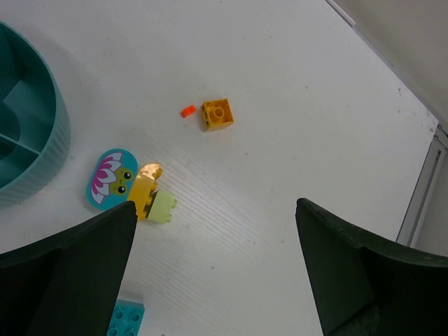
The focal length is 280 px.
Q1. Does the orange brick at column 188, row 111 lie on the left-hand or right-hand side of the gripper?
A1. left

